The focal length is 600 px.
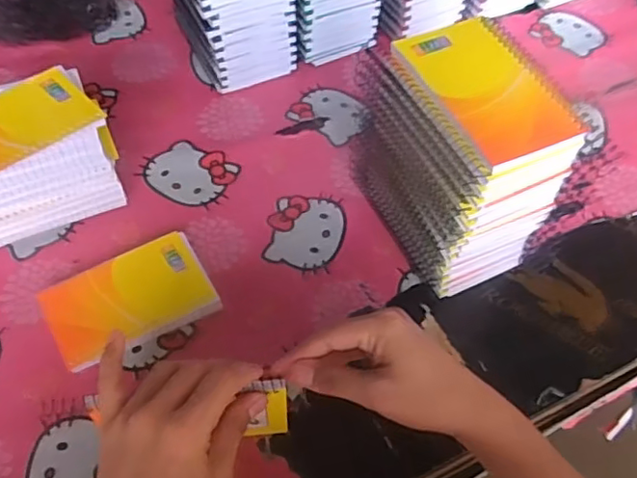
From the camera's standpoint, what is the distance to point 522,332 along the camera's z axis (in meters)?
0.517

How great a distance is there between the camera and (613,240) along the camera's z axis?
1.914 ft

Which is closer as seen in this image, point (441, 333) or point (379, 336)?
point (379, 336)

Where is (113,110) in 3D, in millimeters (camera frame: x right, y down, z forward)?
(-217, -132, 650)

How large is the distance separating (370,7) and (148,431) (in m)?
0.519

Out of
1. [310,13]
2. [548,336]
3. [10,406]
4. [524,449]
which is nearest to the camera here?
[524,449]

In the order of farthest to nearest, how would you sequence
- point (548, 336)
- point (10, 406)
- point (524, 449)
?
point (548, 336)
point (10, 406)
point (524, 449)

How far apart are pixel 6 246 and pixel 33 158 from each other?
0.375ft

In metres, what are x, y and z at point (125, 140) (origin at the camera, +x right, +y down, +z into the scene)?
(-0.196, -0.097, 0.621)

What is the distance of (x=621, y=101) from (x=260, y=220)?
42.0cm

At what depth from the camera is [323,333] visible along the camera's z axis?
0.395m

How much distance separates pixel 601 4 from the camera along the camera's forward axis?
0.792 metres

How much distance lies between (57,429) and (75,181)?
20.4cm

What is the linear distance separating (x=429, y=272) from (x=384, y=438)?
0.149m

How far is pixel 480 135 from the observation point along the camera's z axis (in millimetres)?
411

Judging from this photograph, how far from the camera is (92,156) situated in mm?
499

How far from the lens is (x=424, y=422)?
36.4 cm

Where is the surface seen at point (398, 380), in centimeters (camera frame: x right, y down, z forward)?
(4.9, 8.9, 36.5)

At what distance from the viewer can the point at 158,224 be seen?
0.560m

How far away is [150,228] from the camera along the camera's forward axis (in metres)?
0.558

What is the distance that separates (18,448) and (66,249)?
0.184 m

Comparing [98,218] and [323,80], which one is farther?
[323,80]

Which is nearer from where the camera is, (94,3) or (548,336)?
(548,336)
